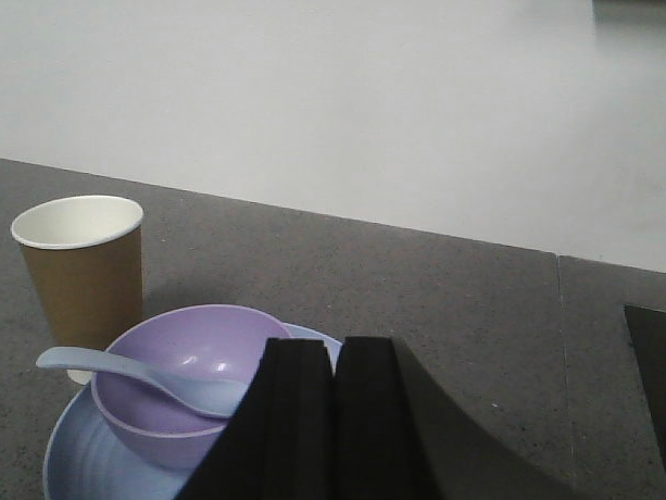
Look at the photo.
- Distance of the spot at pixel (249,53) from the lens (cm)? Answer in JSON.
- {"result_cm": 68.9}
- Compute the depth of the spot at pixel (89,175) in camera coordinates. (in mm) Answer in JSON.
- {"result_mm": 849}
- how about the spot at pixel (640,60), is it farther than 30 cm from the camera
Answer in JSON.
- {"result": true}
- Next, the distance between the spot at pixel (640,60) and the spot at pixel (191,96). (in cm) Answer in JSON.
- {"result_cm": 54.5}
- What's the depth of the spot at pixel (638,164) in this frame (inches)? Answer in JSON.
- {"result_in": 23.4}
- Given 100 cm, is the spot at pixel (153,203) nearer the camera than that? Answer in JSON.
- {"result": true}
